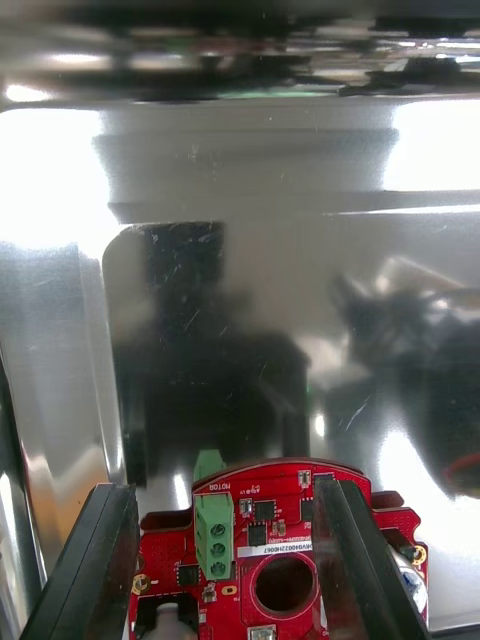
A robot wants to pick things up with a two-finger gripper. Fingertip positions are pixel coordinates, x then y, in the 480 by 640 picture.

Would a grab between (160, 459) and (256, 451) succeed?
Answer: No

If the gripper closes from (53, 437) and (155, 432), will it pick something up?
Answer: No

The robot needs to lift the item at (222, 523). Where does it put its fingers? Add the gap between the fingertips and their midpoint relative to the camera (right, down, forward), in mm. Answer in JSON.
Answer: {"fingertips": [[154, 533], [267, 524]], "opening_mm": 31, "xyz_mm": [-5, 61, 109]}

